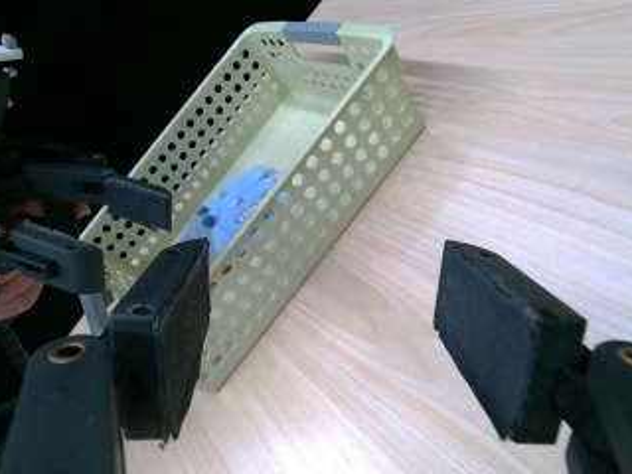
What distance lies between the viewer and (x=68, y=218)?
24.3 centimetres

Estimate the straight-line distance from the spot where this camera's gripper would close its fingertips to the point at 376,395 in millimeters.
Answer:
172

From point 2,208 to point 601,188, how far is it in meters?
0.329

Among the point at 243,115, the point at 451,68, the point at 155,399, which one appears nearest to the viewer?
the point at 155,399

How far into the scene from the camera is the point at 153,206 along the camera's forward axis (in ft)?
0.761

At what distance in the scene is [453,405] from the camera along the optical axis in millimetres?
231

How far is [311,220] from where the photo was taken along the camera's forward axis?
30.6cm

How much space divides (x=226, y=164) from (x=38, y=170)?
0.809 ft

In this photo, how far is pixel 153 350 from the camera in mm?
66

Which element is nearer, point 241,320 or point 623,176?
point 623,176

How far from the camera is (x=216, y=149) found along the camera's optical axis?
450mm

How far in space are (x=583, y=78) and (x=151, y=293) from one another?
313 mm

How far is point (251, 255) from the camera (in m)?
0.283

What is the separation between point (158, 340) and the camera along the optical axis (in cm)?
6.6

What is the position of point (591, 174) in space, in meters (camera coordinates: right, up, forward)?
(0.154, 0.035, 0.253)

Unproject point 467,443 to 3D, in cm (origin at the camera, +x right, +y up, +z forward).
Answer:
(7.5, -10.3, 21.9)

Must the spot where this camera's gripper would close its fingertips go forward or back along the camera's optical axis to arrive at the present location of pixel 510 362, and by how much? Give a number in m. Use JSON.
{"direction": "back", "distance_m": 0.038}

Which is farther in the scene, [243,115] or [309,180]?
[243,115]

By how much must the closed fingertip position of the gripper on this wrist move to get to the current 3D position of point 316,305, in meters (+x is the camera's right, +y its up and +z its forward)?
(0.000, -0.043, 0.201)

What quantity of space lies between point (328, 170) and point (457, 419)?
16.8cm

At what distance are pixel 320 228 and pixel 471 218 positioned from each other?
10.1 centimetres

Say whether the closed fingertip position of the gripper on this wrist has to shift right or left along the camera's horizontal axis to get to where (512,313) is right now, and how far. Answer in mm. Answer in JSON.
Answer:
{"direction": "right", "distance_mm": 33}

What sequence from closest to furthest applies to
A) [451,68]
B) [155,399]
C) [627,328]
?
[155,399] → [627,328] → [451,68]

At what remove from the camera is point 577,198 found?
0.251m

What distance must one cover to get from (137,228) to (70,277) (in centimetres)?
26.9

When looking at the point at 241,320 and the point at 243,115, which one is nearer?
the point at 241,320

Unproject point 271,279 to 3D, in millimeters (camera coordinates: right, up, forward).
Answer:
(-32, -30, 304)
